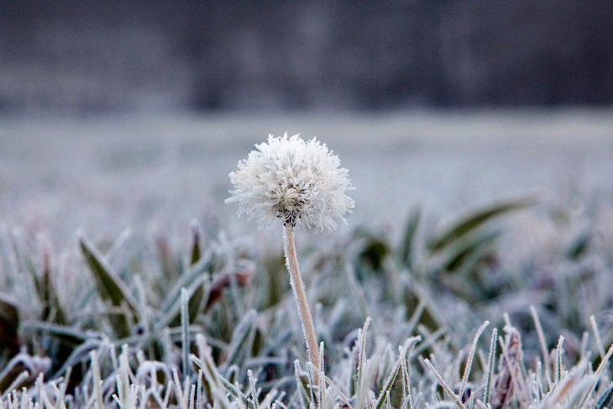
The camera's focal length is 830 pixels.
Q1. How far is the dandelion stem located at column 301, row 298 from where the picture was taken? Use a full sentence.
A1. The distance between the lens and the dandelion stem located at column 301, row 298 is 0.255 meters.

